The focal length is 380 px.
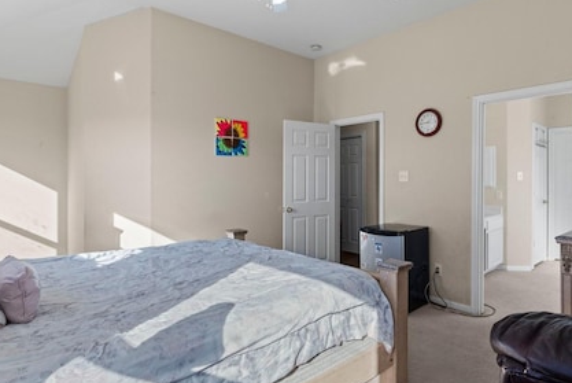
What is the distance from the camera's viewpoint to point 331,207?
16.1 feet

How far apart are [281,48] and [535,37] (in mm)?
2797

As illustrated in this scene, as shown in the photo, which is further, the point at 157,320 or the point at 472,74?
the point at 472,74

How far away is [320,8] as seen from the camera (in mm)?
3587

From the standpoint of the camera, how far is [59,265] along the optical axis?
2481 millimetres

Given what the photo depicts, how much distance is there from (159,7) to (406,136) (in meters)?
2.80

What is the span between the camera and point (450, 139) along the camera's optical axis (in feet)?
11.7

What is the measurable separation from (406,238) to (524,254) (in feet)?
8.14

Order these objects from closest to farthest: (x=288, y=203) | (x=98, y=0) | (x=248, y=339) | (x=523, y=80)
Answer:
(x=248, y=339), (x=523, y=80), (x=98, y=0), (x=288, y=203)

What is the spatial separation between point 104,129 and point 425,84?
3425mm

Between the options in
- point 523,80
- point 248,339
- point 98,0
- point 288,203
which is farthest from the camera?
point 288,203

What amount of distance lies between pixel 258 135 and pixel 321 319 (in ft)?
10.2

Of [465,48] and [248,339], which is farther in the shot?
[465,48]

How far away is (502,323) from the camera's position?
1.05m

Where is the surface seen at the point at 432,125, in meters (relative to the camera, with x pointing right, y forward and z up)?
(1.52, 3.72, 0.68)

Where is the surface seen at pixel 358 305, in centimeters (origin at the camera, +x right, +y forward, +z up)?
(38, 191, -58)

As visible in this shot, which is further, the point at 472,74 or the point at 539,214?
the point at 539,214

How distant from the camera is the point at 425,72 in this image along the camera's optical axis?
377cm

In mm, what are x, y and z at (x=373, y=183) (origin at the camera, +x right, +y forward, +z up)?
(1415, 5868, 137)

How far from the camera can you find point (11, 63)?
4.79 meters

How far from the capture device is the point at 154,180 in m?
3.79

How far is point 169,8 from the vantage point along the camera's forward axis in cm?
376

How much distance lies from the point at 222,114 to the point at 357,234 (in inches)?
118
